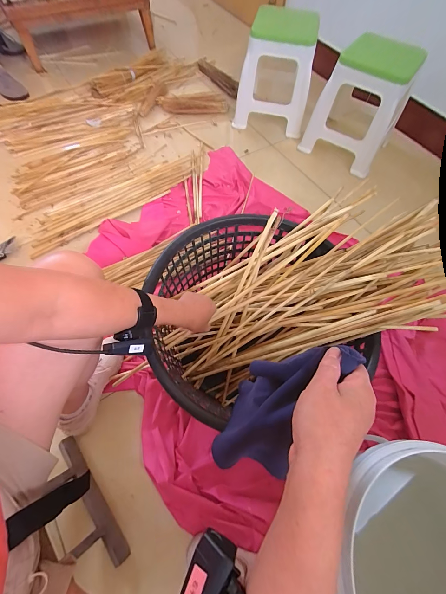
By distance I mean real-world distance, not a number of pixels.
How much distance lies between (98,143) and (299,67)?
843 millimetres

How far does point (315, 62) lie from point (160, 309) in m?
1.40

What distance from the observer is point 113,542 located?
0.54m

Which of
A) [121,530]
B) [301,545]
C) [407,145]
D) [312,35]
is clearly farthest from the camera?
[407,145]

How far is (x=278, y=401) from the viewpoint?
0.917 ft

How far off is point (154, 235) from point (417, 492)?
932 millimetres

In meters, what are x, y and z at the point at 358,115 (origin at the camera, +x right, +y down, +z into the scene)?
(0.608, -0.814, 1.201)

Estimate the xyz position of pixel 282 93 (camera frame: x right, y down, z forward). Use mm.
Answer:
(286, -975, 1287)

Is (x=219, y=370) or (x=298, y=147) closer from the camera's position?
(x=219, y=370)

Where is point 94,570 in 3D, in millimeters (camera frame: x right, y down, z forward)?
(-250, 530, 519)

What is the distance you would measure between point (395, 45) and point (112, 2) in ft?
4.42

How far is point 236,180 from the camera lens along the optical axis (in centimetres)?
102.4

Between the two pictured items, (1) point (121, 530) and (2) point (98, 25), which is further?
(2) point (98, 25)

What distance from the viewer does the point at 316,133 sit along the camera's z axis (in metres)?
1.09

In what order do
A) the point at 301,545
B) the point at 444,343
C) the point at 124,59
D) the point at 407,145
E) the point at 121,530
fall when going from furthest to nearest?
1. the point at 124,59
2. the point at 407,145
3. the point at 444,343
4. the point at 121,530
5. the point at 301,545

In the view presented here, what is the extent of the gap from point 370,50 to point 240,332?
101.3cm

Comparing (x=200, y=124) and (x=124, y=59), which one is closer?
(x=200, y=124)

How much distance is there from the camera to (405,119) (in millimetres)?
1127

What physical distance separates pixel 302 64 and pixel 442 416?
3.997 feet

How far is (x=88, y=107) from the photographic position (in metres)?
1.22

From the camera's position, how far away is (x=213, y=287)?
0.63 metres

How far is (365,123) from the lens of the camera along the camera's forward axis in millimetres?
1223

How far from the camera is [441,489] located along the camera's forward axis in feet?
1.67
